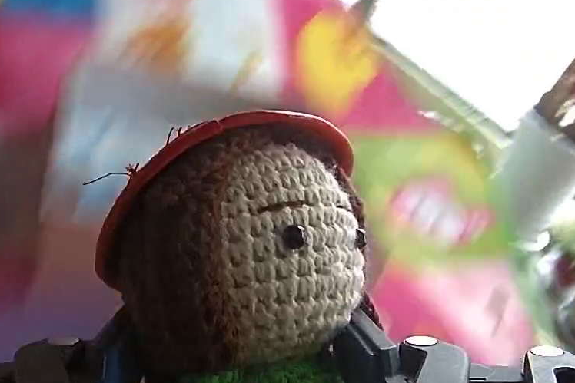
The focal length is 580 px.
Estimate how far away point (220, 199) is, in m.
0.115
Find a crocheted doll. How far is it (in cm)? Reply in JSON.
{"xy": [230, 249], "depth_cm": 11.2}
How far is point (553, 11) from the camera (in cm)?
206.6
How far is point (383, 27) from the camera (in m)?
2.791
